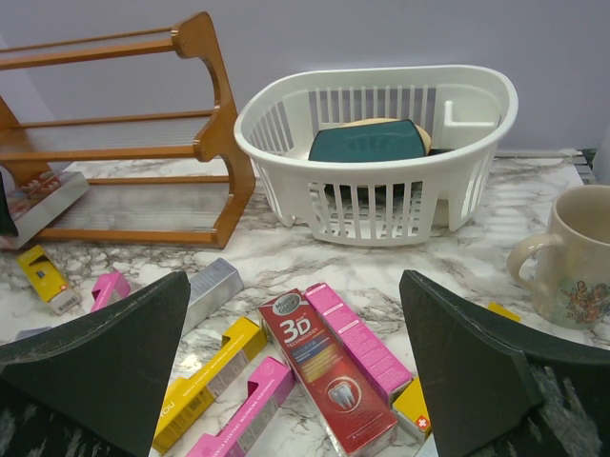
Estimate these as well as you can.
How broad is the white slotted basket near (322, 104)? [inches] 12.1 in.
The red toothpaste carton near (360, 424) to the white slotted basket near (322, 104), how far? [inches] 22.7 in.
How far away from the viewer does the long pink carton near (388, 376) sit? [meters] 0.368 m.
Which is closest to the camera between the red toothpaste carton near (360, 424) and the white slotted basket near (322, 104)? The red toothpaste carton.
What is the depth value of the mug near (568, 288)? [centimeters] 37.5 cm.
